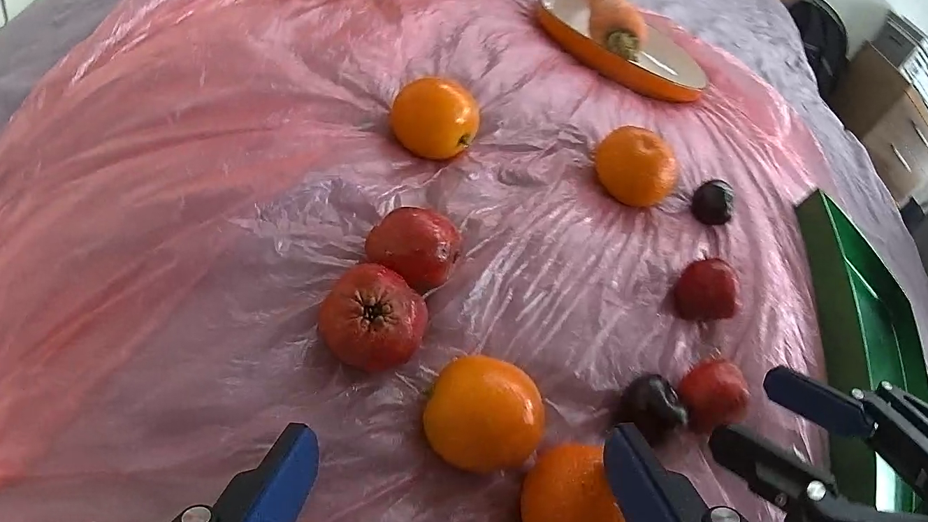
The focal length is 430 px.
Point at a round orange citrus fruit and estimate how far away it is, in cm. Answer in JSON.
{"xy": [483, 414], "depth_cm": 12.4}
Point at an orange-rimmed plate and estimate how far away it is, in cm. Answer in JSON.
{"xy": [678, 73], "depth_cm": 31.0}
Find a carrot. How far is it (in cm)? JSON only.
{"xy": [615, 20], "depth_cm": 26.2}
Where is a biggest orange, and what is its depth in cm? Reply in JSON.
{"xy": [573, 518], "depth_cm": 11.5}
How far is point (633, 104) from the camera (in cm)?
26.1
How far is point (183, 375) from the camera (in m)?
0.113
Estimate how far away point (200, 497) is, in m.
0.101
